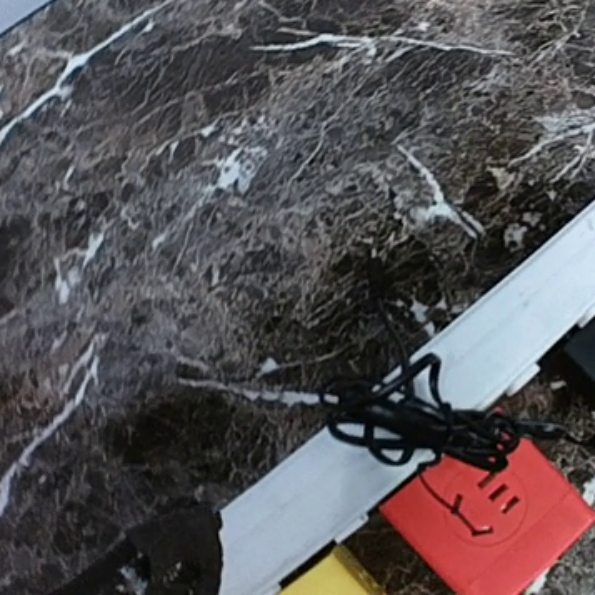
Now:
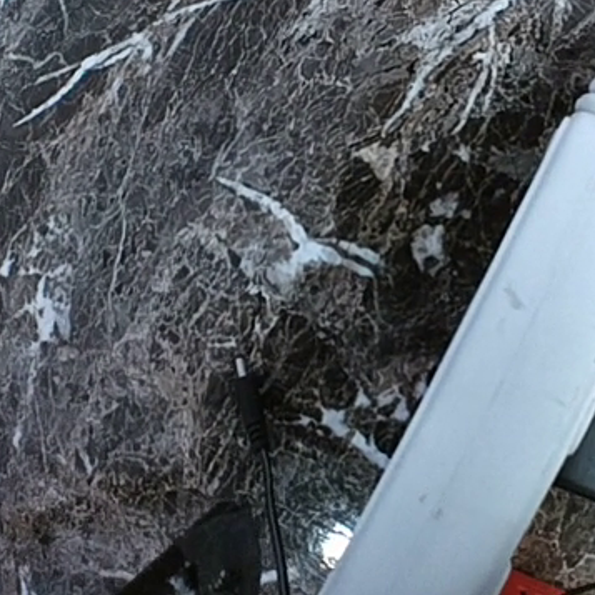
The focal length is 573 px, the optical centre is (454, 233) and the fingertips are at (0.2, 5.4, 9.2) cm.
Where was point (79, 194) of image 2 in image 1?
[291, 111]
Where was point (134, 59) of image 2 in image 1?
[360, 51]
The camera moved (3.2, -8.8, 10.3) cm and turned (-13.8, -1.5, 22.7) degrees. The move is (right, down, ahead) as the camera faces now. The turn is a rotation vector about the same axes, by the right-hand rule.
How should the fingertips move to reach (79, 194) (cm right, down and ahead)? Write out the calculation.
In image 1: (291, 111)
Lens distortion: large, but it has little effect on this depth
With the camera's turn undone = (291, 111) rotated by (13.8, 1.5, -22.7) degrees = (232, 39)
Shift in y = 39 - 194 = -155 px
Pixels from centre = 39 - 233 = -194 px
Depth = (focal length · move down - pixels from centre · move ahead) / shift = (573 · (-8.8) - (-194) · 10.3) / (-155) = (-5042.4 - (-1998.2)) / (-155) = -3044.2 / (-155) = 19.6 cm
Right of the camera ≈ -15.1 cm
Down from the camera ≈ -1.6 cm
Offset = (right, down, depth) - fingertips = (-15.1, -1.6, 19.6) - (0.2, 5.4, 9.2) = (-15.3, -7.0, 10.4) cm
Between the fingers? no
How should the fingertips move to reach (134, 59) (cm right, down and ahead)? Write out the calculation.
In image 1: (360, 51)
Lens distortion: too large to triangulate
Estimated depth ≈ 21.4 cm
Right of the camera ≈ -13.9 cm
Down from the camera ≈ -7.6 cm
Offset = (right, down, depth) - fingertips = (-13.9, -7.6, 21.4) - (0.2, 5.4, 9.2) = (-14.1, -13.0, 12.2) cm
Between the fingers? no
